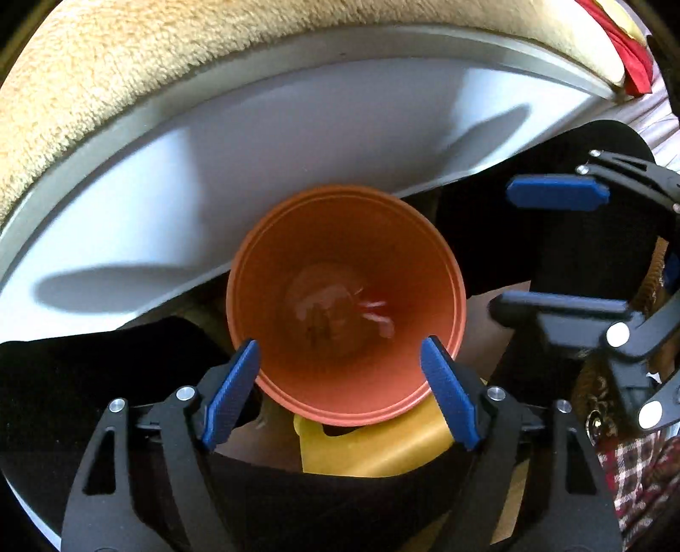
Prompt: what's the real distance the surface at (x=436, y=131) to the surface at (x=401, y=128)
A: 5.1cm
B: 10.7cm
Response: A

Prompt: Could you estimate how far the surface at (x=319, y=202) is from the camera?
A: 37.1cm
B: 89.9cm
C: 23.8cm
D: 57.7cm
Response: C

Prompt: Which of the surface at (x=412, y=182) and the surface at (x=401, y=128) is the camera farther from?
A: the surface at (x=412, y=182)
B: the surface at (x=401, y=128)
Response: A

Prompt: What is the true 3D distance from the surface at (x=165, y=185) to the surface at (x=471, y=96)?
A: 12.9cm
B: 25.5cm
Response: B

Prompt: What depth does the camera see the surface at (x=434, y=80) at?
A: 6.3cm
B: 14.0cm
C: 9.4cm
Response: B

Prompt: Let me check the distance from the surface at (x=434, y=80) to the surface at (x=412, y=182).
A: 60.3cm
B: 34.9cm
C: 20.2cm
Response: C

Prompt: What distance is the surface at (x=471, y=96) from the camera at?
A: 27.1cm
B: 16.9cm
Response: B

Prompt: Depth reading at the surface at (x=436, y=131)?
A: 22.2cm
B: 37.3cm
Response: A

